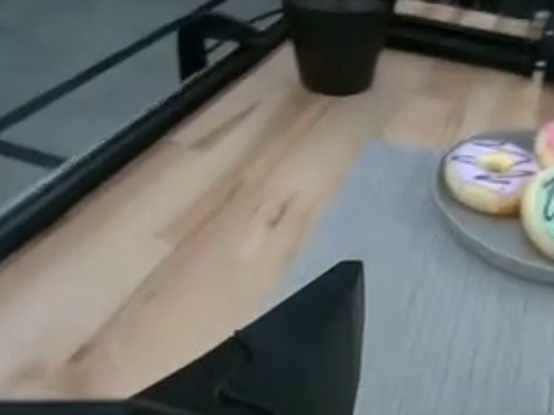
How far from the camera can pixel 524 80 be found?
2.228ft

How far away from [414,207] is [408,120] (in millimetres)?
148

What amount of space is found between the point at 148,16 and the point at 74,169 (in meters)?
2.755

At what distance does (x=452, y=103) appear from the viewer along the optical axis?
634mm

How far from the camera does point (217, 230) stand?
48.3 centimetres

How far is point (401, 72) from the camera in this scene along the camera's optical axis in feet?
2.285

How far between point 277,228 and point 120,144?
162 mm

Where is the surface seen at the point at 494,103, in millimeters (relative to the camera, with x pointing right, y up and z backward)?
(234, 113, -632)

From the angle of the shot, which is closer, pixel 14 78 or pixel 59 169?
pixel 59 169

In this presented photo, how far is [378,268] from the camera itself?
1.443 feet

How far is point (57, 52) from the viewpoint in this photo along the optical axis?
9.074 feet

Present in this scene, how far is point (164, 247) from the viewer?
47.0 centimetres

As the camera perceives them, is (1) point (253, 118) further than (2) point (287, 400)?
Yes

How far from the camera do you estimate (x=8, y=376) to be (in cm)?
38.8

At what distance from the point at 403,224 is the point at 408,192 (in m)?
0.043

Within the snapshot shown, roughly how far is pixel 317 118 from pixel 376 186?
128 mm

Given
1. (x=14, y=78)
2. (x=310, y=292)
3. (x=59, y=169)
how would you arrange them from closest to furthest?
(x=310, y=292)
(x=59, y=169)
(x=14, y=78)

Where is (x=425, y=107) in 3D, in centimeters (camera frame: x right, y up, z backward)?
(15.6, 10.6, -63.1)

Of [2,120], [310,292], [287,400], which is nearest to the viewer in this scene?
[287,400]

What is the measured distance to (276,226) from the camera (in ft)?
1.586

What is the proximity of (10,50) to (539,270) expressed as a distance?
9.098 ft

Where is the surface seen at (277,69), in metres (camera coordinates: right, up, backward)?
(0.003, 0.157, -0.706)

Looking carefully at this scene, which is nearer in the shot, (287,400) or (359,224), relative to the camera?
(287,400)
